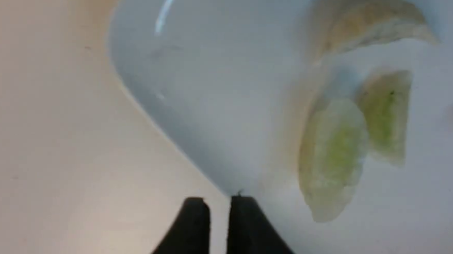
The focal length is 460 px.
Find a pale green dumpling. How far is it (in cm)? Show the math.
Position in the image: (335, 137)
Edge pixels: (316, 221), (345, 98)
Size in pixels = √((345 - 316)² + (221 - 98)²) = 126 px
True size ≈ 6.7 cm
Depth = focal length · true size / size in pixels = 460 · 6.7 / 126 = 24.5 cm
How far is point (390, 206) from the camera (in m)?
0.255
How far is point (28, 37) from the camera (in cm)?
23.7
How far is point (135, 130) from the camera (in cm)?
24.7
